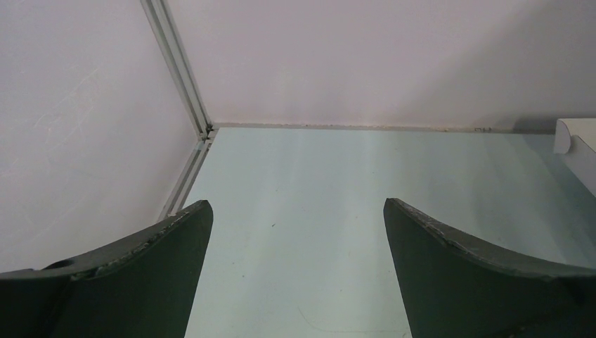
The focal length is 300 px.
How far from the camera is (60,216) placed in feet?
1.25

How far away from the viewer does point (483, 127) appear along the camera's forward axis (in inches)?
24.93

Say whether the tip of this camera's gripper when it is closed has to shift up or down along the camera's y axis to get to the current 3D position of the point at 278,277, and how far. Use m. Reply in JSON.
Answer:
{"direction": "down", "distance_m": 0.138}

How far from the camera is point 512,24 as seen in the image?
480 millimetres

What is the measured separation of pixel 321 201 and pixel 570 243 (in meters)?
0.37

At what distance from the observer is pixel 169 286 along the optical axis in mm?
102

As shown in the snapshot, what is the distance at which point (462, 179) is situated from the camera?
536mm

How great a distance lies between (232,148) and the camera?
63.6 centimetres

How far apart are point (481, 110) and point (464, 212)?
0.785 ft

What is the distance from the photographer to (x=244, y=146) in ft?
2.10

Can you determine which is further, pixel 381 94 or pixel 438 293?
pixel 381 94

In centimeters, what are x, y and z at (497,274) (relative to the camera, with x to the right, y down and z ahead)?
(4.2, 2.2, 6.4)

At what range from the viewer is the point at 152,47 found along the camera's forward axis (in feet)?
1.76

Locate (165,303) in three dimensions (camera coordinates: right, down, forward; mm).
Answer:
(-45, 44, 99)

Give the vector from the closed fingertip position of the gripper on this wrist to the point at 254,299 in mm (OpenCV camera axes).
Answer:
(-62, 162, 269)

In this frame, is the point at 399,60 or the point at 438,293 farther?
the point at 399,60

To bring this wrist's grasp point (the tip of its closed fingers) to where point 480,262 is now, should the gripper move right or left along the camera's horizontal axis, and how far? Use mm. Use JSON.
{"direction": "right", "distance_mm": 46}

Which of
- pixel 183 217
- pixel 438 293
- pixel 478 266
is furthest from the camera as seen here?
pixel 183 217

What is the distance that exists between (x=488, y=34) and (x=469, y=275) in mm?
558

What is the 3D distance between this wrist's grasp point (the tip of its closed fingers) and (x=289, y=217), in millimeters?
364

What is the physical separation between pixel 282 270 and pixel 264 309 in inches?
2.36

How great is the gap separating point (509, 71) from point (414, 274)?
582mm

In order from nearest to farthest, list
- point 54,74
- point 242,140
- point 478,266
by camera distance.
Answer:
point 478,266
point 54,74
point 242,140

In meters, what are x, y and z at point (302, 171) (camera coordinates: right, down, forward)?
(0.004, 0.004, 0.578)

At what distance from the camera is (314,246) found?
0.47 metres

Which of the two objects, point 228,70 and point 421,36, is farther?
point 228,70

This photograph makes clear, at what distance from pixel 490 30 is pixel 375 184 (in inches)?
12.34
